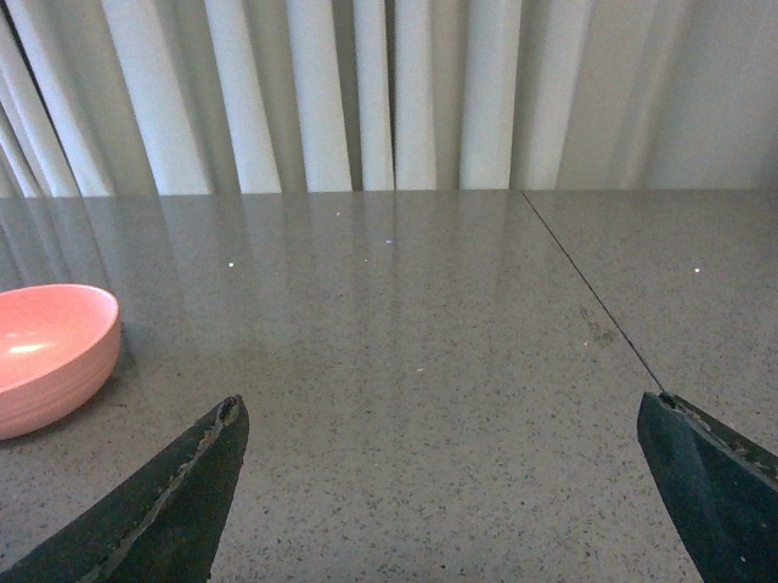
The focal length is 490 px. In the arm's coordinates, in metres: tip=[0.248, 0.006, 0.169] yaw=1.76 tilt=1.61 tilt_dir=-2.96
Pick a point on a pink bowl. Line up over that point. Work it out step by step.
Pink bowl: pixel (61, 328)
Spot straight below the gripper: below the image
Offset right in the image ~ -0.267 m
Offset up in the image ~ 0.240 m
Image right, in the arm's axes = (cos(yaw), sin(yaw)) = (cos(1.76), sin(1.76)) = (-0.188, 0.982)
Image up, in the arm's axes = (-sin(yaw), cos(yaw)) = (-0.982, -0.188)
Move = offset right * image right + offset up * image up = -0.267 * (-0.188, 0.982) + 0.240 * (-0.982, -0.188) = (-0.185, -0.307) m
Goal = tip + move = (0.248, 0.006) + (-0.185, -0.307) = (0.063, -0.301) m
Length of the move = sqrt((-0.185)**2 + (-0.307)**2) = 0.358 m
Lined up before moving (within 0.02 m)? 0.358 >= 0.02, so no
